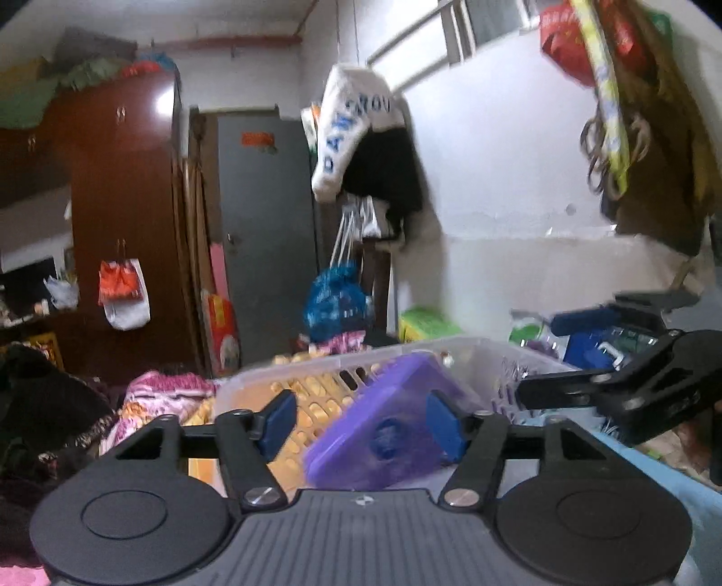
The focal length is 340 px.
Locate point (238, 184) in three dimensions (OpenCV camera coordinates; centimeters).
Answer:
(-94.1, -104.3, 231.1)

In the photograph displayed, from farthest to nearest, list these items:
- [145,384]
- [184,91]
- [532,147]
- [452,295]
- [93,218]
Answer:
1. [184,91]
2. [93,218]
3. [452,295]
4. [145,384]
5. [532,147]

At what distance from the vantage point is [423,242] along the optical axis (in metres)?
1.398

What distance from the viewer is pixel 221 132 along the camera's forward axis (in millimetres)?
2153

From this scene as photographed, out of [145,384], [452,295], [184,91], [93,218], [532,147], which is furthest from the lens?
[184,91]

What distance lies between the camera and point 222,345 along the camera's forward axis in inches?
93.17

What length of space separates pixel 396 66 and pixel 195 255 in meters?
1.887

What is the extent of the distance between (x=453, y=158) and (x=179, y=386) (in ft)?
4.231

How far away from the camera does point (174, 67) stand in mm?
1777

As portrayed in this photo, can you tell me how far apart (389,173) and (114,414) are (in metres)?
1.391

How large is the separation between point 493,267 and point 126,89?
2572 mm

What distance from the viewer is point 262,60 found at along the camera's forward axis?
2.305m

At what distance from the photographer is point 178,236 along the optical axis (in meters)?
1.968

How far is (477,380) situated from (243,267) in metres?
2.413

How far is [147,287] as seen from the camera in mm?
1910

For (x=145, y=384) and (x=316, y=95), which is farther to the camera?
(x=316, y=95)

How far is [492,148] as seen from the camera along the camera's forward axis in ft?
3.124

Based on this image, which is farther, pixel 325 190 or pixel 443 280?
pixel 443 280

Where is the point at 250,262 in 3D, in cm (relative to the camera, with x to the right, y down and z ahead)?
(-86.1, -44.9, 248.7)

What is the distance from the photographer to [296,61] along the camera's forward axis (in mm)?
2424

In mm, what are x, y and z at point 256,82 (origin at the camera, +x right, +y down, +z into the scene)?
(-932, -2129, 2349)

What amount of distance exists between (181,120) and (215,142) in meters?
0.455
